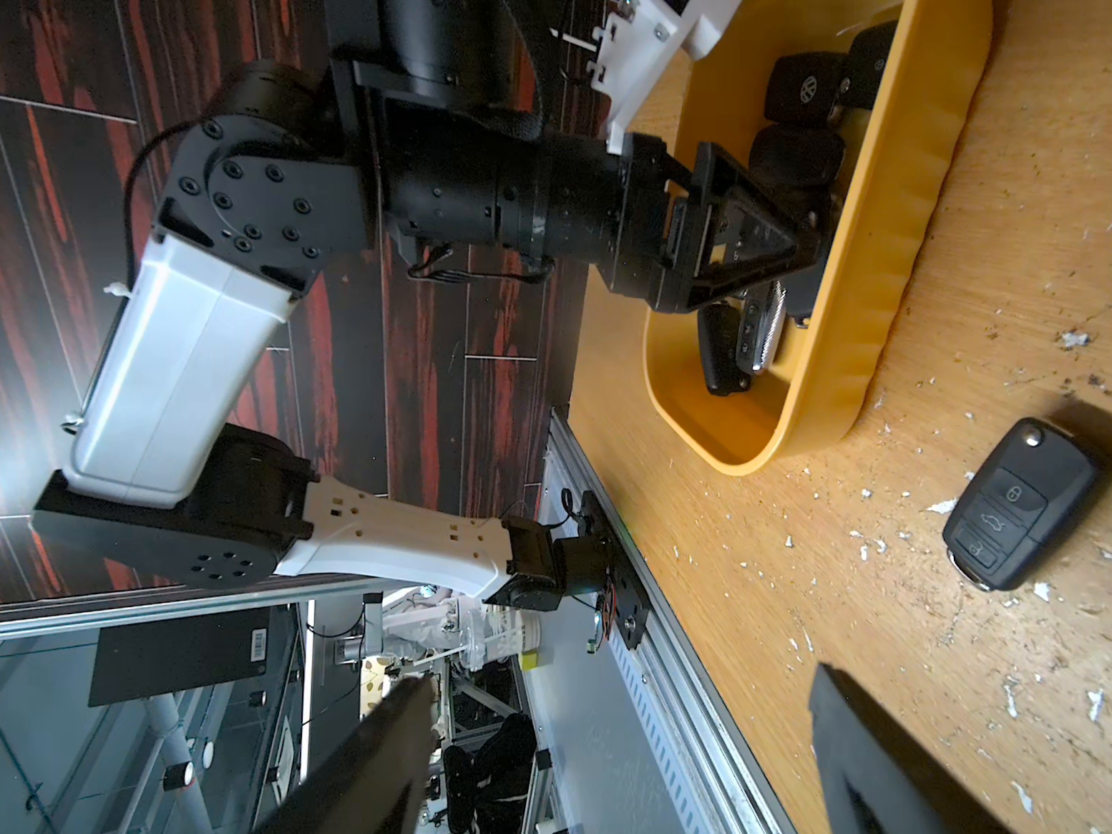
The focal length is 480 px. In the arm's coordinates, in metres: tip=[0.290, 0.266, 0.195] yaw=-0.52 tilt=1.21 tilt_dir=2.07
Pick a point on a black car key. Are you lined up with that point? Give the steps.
Black car key: at (1019, 505)
Going straight down, the gripper lands at: (1101, 591)
Offset right in the picture: about -0.015 m
Offset up in the picture: about 0.027 m
Picture right, in the arm's axes = (cos(yaw), sin(yaw)) = (cos(-0.52), sin(-0.52)) = (0.868, -0.497)
Picture up, in the arm's axes = (-sin(yaw), cos(yaw)) = (0.497, 0.868)
Move = offset right * picture right + offset up * picture up = -0.015 * (0.868, -0.497) + 0.027 * (0.497, 0.868) = (0.000, 0.031) m
Goal = tip + move = (0.290, 0.266) + (0.000, 0.031) = (0.290, 0.297) m
Length of the move = sqrt(0.000^2 + 0.031^2) = 0.031 m
Lined up (within 0.02 m)? 0.031 >= 0.02, so no
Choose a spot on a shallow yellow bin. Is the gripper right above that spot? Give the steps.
Shallow yellow bin: at (799, 404)
Going straight down, the gripper lands at: (1101, 591)
Offset right in the picture: about -0.077 m
Offset up in the picture: about 0.066 m
Picture right, in the arm's axes = (cos(yaw), sin(yaw)) = (cos(-0.52), sin(-0.52)) = (0.868, -0.497)
Picture up, in the arm's axes = (-sin(yaw), cos(yaw)) = (0.497, 0.868)
Move = offset right * picture right + offset up * picture up = -0.077 * (0.868, -0.497) + 0.066 * (0.497, 0.868) = (-0.034, 0.096) m
Goal = tip + move = (0.290, 0.266) + (-0.034, 0.096) = (0.256, 0.362) m
Length of the move = sqrt((-0.034)^2 + 0.096^2) = 0.102 m
Lined up (within 0.02 m)? 0.102 >= 0.02, so no
